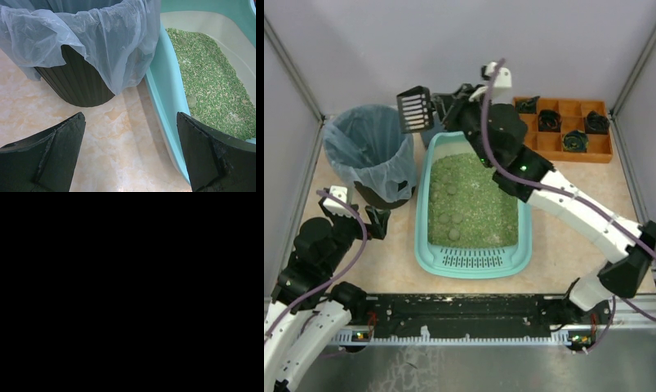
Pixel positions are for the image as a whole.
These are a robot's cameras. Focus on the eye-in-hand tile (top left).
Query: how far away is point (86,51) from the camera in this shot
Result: approximately 14.7 centimeters
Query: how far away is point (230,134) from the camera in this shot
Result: approximately 39.0 centimeters
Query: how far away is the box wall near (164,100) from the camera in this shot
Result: approximately 29.7 centimeters
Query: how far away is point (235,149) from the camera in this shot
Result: approximately 6.4 centimeters
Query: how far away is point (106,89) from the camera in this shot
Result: approximately 32.5 centimeters
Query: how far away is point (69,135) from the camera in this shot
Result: approximately 11.2 centimeters
